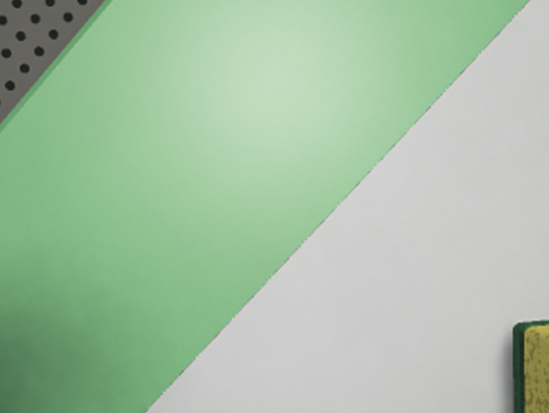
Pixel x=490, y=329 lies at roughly 211 mm from the camera.
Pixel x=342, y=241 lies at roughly 202 mm from the camera.
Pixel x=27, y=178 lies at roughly 188 mm from the camera.
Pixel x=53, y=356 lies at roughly 190 mm from the camera.
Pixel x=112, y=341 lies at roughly 192 mm from the camera.
